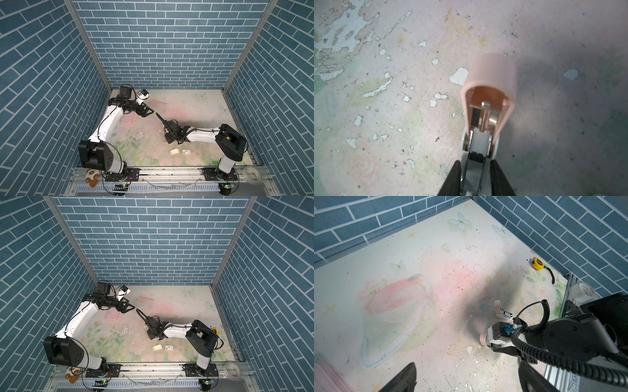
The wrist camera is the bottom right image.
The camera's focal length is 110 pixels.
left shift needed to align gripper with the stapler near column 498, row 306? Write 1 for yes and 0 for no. 0
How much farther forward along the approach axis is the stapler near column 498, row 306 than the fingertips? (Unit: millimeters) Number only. 240
